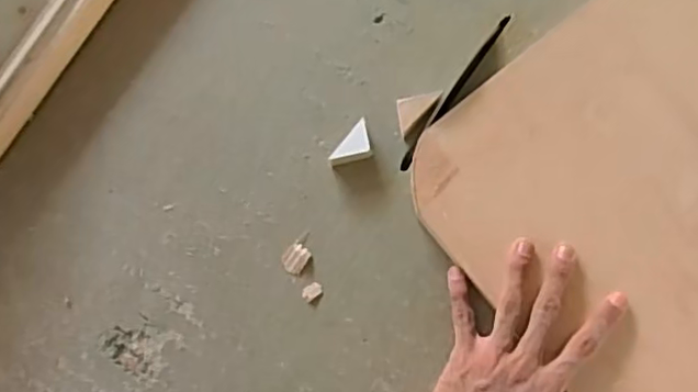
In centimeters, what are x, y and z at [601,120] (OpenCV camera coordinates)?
(19.7, -5.6, 55.2)

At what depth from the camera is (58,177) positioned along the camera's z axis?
59.2cm

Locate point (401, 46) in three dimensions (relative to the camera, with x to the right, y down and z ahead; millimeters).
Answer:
(43, -125, 606)

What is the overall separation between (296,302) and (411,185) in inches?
5.34

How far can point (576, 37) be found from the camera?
1.849ft

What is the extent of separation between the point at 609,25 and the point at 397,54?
168 millimetres

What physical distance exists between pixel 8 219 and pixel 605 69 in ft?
1.69

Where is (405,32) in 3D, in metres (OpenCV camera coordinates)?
(0.047, -0.137, 0.608)

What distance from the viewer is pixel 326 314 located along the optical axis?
55.0cm

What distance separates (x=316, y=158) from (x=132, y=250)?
177 mm

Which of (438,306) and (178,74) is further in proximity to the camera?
(178,74)

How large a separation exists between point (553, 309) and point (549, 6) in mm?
262

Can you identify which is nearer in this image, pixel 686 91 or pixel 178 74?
pixel 686 91

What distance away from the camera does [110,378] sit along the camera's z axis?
21.53 inches

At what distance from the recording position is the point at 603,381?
51.1cm

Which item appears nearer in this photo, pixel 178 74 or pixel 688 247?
pixel 688 247

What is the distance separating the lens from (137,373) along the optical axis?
548 millimetres

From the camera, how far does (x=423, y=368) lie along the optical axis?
1.772 ft

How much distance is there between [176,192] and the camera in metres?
0.58

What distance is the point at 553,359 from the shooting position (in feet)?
1.65

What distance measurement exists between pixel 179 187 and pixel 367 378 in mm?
228
